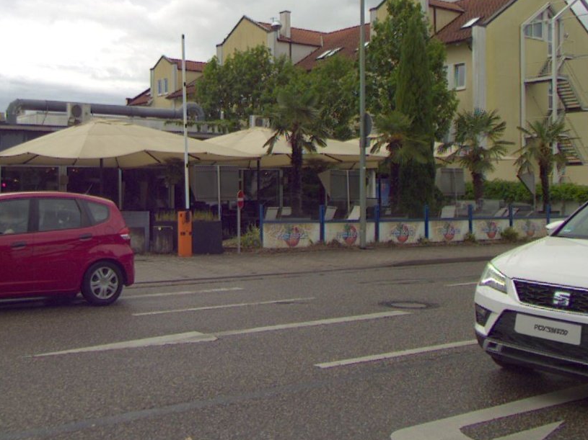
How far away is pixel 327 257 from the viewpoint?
16320mm

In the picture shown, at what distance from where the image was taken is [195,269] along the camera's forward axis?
13.5 m

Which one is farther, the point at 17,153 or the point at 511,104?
the point at 511,104

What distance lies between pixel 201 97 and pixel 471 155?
27.6m

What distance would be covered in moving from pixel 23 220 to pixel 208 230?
8067 mm

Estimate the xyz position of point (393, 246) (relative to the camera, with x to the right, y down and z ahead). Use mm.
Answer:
(2399, 635, 19027)

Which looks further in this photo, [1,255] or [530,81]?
[530,81]

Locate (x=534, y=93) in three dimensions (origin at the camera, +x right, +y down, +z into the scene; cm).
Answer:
(1427, -751, 4718)

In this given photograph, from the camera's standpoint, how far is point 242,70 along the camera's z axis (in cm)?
4640

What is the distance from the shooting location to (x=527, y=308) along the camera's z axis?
5646 mm

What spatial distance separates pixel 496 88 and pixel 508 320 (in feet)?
134

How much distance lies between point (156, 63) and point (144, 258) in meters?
60.2

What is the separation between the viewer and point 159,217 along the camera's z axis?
1719 centimetres

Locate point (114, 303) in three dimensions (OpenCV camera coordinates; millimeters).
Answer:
(-2361, 1076, 9169)

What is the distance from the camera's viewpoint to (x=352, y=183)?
23.2 m

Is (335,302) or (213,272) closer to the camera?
(335,302)

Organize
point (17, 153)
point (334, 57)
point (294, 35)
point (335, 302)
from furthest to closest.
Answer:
point (294, 35)
point (334, 57)
point (17, 153)
point (335, 302)

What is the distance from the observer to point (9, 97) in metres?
36.4

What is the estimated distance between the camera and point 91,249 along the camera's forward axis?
9.14m

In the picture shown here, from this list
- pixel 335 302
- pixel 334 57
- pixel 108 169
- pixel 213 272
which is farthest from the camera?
pixel 334 57

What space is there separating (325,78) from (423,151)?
19838 mm

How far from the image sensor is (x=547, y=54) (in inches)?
1741

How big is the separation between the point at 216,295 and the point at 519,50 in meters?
40.0
